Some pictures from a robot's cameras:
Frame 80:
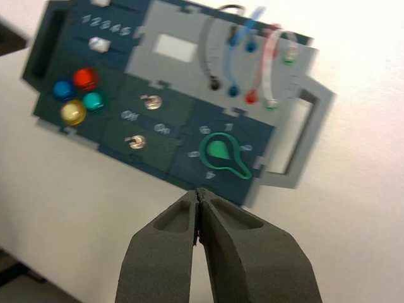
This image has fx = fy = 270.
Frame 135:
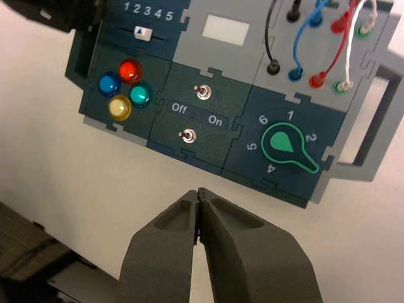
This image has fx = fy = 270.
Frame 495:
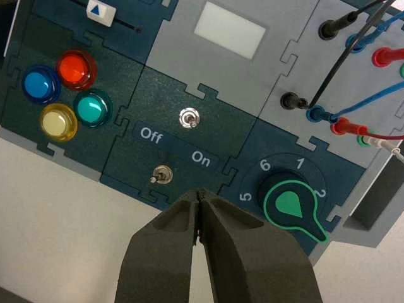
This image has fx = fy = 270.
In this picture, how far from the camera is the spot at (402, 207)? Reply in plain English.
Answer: About 23.7 cm.
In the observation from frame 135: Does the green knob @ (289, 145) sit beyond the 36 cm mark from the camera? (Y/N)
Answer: N
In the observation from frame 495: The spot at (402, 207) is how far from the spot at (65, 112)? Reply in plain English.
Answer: Close to 29.8 cm.
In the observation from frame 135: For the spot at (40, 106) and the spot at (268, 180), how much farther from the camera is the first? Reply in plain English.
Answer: 14.2 cm farther.
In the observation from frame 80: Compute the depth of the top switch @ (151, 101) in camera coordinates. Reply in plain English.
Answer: 33.9 cm or so.
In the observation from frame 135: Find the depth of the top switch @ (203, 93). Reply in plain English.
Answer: About 31.8 cm from the camera.
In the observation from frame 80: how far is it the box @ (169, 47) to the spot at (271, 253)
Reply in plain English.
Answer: That's roughly 31.3 cm.
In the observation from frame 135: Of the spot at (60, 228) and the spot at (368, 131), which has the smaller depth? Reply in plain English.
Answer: The spot at (368, 131), by the look of it.
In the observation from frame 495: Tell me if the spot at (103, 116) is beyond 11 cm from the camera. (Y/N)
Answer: Y
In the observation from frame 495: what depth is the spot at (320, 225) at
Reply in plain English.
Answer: The depth is 24.3 cm.
